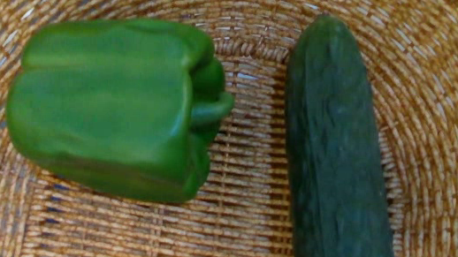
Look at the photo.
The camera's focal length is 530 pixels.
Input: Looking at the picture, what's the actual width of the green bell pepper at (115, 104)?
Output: Roughly 0.08 m.
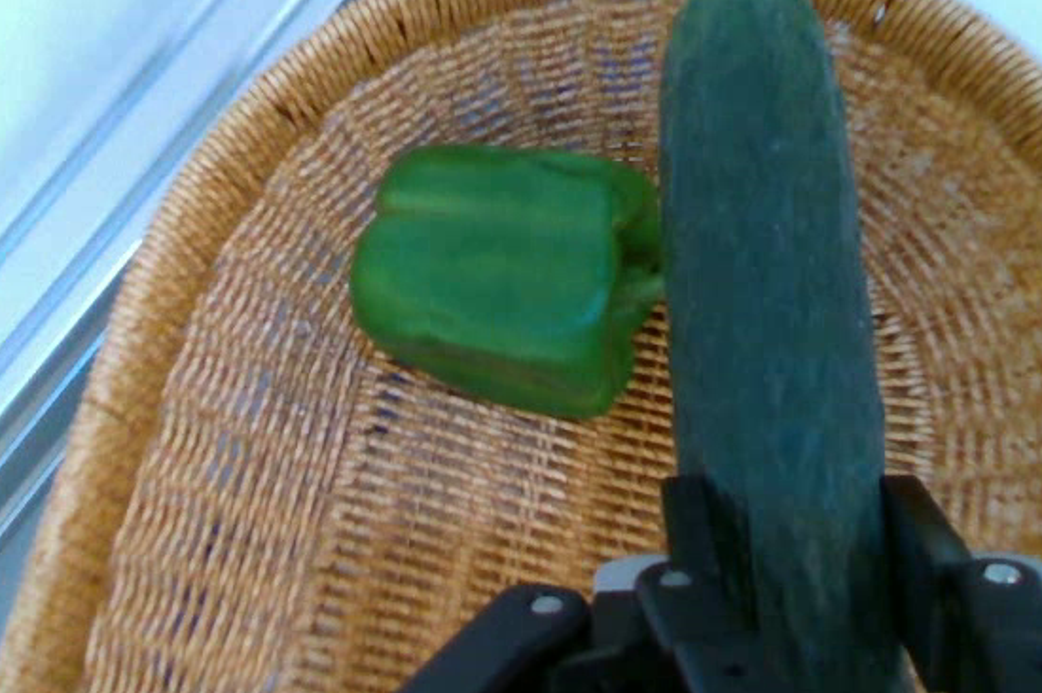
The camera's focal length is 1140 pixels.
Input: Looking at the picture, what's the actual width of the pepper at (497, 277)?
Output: Roughly 0.08 m.
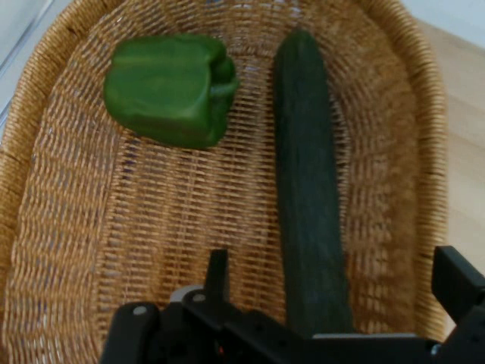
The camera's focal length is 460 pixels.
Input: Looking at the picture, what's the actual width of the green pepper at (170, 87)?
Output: Roughly 0.08 m.
